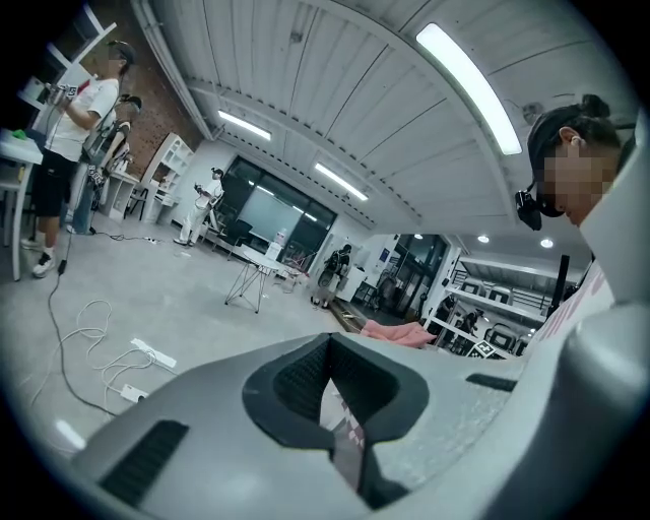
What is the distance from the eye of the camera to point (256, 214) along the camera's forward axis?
166.89 inches

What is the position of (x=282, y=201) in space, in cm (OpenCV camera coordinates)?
(-133.7, -174.4, 441.2)

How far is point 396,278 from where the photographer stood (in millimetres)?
5682

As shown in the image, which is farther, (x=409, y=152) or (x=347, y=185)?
(x=347, y=185)

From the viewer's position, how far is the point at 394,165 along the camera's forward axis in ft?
7.137

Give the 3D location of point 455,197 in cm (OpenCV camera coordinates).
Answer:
(212.8, -101.5, 199.8)

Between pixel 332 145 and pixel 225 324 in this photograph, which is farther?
pixel 332 145

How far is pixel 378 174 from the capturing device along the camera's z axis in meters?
2.609

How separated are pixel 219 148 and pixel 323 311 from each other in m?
5.319

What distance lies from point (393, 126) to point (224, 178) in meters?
4.582

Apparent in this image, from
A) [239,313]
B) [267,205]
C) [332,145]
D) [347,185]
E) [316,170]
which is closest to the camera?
[239,313]

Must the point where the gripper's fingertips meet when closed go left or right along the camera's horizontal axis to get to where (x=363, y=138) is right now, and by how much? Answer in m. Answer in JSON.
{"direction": "right", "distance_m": 0.548}

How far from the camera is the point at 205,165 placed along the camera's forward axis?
3.242 m

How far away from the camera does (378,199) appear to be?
3465mm

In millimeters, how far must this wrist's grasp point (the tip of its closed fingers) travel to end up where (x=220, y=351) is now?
1411

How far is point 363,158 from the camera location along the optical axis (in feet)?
7.926

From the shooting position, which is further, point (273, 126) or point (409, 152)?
point (273, 126)

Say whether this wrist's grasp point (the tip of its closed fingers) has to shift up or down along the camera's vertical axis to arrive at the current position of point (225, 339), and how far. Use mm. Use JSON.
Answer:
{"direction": "down", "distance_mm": 677}

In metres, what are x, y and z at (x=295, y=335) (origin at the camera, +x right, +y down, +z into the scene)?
(-0.419, 1.018, 1.878)

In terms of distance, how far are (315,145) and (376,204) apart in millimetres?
2129

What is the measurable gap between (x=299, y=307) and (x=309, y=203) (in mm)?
3186

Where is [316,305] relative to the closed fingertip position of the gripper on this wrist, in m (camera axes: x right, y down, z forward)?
(-0.264, 1.090, 3.555)

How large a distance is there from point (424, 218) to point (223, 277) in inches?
167.43

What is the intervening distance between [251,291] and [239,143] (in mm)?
4135

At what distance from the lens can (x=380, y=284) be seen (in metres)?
5.493

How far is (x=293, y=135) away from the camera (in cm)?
257.3

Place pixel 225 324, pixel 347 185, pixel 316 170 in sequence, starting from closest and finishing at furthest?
pixel 225 324
pixel 347 185
pixel 316 170
